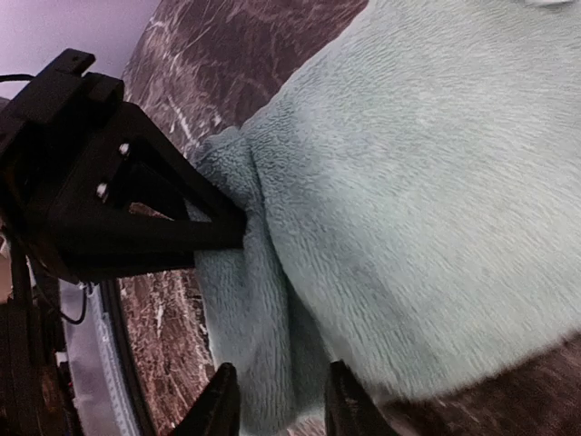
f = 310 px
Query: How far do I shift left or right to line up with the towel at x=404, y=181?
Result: right by 3.9 cm
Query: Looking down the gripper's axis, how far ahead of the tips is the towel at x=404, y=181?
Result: 2.8 cm
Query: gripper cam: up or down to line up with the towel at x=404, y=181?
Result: up
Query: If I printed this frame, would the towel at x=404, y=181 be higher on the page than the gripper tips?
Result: yes
